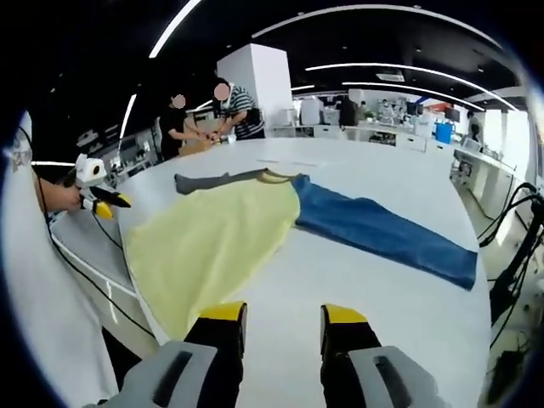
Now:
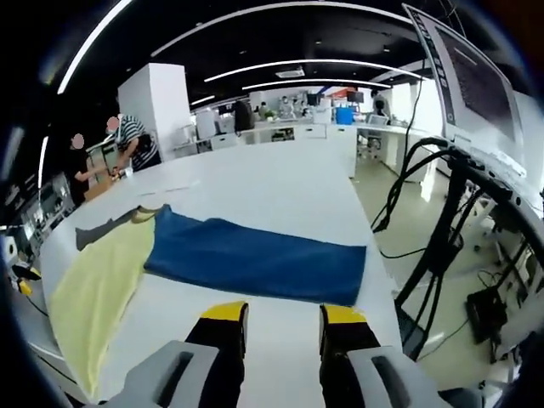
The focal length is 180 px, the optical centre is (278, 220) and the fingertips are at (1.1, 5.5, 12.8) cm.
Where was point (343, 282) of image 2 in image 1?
[465, 273]
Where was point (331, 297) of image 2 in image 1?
[459, 281]
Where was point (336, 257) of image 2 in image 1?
[460, 254]
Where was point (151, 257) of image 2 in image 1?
[303, 216]
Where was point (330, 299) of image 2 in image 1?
[458, 282]
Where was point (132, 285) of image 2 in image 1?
[281, 236]
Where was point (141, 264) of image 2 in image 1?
[292, 220]
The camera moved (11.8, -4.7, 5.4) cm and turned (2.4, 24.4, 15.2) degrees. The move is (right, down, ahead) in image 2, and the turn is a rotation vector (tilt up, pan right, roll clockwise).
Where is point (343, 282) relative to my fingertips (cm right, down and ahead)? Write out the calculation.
In image 1: (465, 273)
Lens distortion: too large to triangulate
Depth by eye ≈ 17.4 cm
Right of the camera ≈ 6.8 cm
Down from the camera ≈ 6.5 cm
Offset = (right, down, depth) − fingertips = (6.8, 6.5, 17.4) − (1.1, 5.5, 12.8) = (5.7, 1.0, 4.6) cm
Between the fingers? no
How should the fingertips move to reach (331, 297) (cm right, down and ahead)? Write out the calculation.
In image 1: (459, 281)
Lens distortion: too large to triangulate
Depth by eye ≈ 16.3 cm
Right of the camera ≈ 5.2 cm
Down from the camera ≈ 7.7 cm
Offset = (right, down, depth) − fingertips = (5.2, 7.7, 16.3) − (1.1, 5.5, 12.8) = (4.1, 2.2, 3.5) cm
Between the fingers? no
